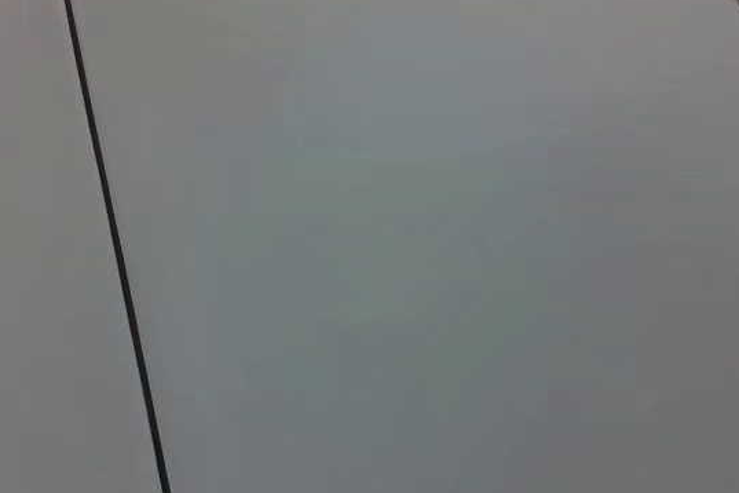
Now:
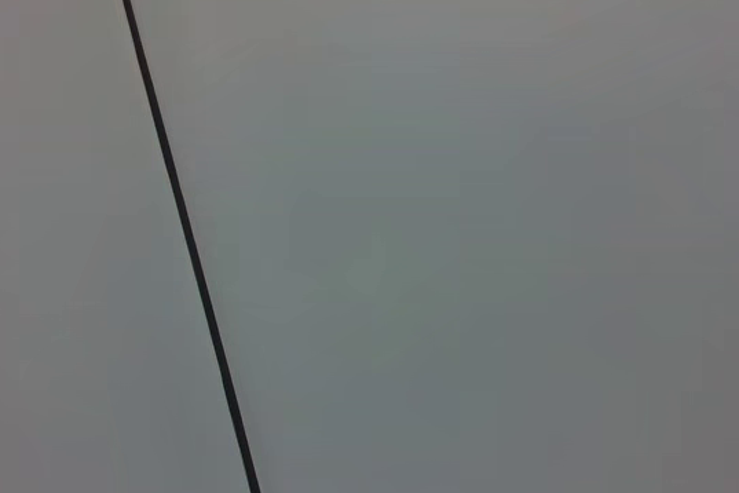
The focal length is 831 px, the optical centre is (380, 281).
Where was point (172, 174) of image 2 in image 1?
[136, 344]
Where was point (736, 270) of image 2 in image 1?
[632, 439]
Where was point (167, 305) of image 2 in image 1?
[123, 465]
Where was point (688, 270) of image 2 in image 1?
[590, 439]
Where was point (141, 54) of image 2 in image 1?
[115, 237]
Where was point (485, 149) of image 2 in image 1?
[414, 326]
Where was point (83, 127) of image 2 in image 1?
[59, 302]
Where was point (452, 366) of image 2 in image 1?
out of view
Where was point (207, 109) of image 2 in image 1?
[170, 287]
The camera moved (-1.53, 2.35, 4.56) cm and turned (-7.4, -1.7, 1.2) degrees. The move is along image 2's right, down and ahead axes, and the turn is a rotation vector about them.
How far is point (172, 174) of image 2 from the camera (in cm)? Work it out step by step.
Match in image 1: (136, 344)
Lens distortion: small
Without the rotation = (136, 344) rotated by (7.4, 1.7, -1.2) degrees = (163, 241)
Parallax in y = 241 − 174 = 67 px
Pixels from centre = 241 − 281 = -40 px
Depth = (focal length × move down − pixels from centre × move ahead) ÷ parallax = (831 × 2.35 − (-40) × 4.56) ÷ 67 = (1952.85 − (-182.4)) ÷ 67 = 2135.25 ÷ 67 = 31.9 cm
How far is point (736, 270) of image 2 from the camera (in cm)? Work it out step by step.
Match in image 1: (632, 439)
Lens distortion: small
Without the rotation = (632, 439) rotated by (7.4, 1.7, -1.2) degrees = (657, 325)
Parallax in x = 657 − 736 = -79 px
Pixels from centre = 657 − 380 = 277 px
Depth = (focal length × move right − pixels from centre × move ahead) ÷ parallax = (831 × (-1.53) − 277 × 4.56) ÷ (-79) = (-1271.43 − 1263.12) ÷ (-79) = -2534.55 ÷ (-79) = 32.1 cm
